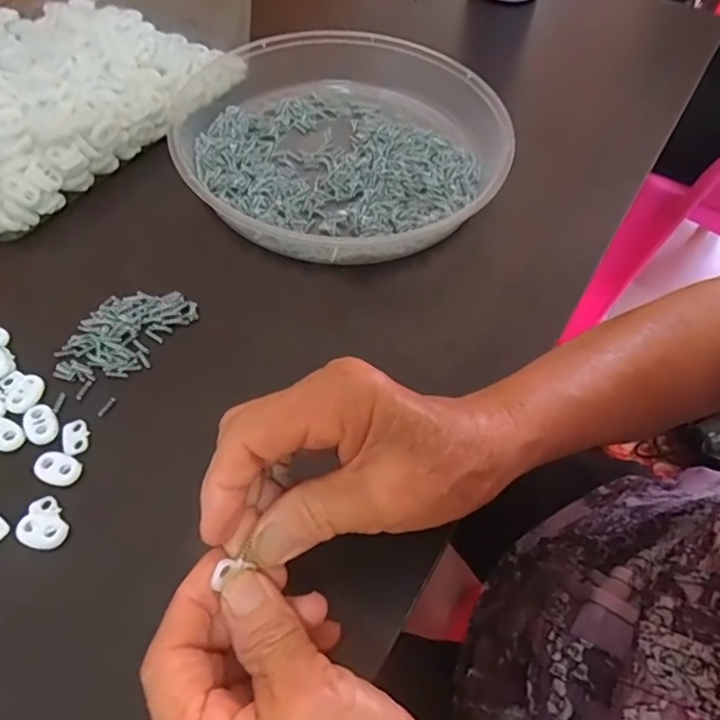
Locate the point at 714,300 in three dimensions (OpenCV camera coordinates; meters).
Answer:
(0.188, -0.031, 0.300)

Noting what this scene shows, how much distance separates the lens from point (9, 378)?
12.19 inches

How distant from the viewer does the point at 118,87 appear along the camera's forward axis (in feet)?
1.37

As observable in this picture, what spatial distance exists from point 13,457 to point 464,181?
33.1 centimetres

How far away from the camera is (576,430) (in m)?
0.25

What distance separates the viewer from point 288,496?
0.716 ft

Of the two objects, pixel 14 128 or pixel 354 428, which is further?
pixel 14 128

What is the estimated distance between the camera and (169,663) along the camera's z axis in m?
0.18

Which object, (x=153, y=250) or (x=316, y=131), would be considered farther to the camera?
(x=316, y=131)

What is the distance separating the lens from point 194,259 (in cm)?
37.0

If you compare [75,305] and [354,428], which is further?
[75,305]

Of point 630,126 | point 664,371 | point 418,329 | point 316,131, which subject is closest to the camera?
point 664,371

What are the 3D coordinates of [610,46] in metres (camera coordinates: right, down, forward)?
(0.278, -0.348, 0.628)

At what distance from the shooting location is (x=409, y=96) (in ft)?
1.57

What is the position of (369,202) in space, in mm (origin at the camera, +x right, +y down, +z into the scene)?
(7, -110, 398)

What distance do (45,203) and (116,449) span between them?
0.19 meters

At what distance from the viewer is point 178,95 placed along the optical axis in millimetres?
444

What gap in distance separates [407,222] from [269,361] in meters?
0.14

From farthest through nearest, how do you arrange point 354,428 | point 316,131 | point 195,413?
1. point 316,131
2. point 195,413
3. point 354,428

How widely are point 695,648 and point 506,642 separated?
0.13 meters

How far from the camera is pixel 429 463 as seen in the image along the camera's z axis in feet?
0.67

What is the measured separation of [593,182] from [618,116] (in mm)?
118

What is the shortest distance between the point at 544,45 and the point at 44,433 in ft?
2.14
